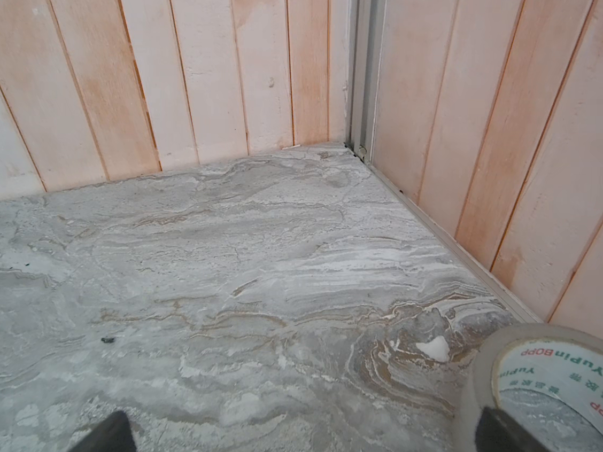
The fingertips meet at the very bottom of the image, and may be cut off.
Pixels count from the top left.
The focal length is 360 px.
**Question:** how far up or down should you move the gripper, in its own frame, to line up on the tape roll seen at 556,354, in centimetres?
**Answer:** Down: 6.5 centimeters

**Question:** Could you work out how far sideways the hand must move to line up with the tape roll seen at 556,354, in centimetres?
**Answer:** Right: 14.0 centimeters

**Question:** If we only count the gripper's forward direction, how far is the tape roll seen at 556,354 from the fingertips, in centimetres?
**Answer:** 9.2 centimeters

